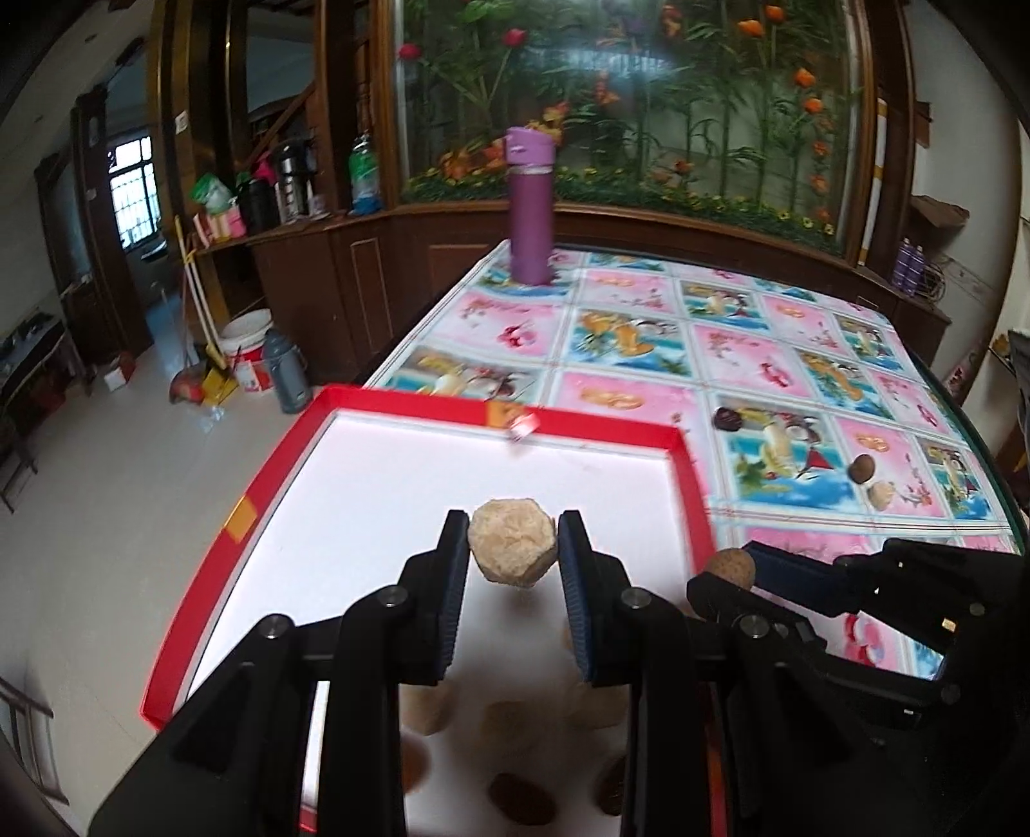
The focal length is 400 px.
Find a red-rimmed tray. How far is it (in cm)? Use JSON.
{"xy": [412, 413], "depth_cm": 27.9}
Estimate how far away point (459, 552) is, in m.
0.100
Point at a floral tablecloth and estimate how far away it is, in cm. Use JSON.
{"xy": [741, 361], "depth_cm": 37.7}
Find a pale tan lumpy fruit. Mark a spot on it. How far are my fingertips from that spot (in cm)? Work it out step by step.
Where the fingertips would meet: at (509, 527), depth: about 13.1 cm
Pale tan lumpy fruit: at (510, 551), depth: about 10.8 cm
Forward = object depth - fingertip depth = 10.8 - 13.1 = -2.3 cm
Right of the fingertips: about 0.0 cm
Down from the fingertips: about 0.1 cm
Distance = sqrt(forward^2 + right^2 + down^2) = sqrt((-2.3)^2 + 0.0^2 + 0.1^2) = 2.3 cm
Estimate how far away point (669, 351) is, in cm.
39.0
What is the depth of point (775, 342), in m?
0.417
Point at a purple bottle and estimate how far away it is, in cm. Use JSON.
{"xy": [530, 206], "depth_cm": 46.1}
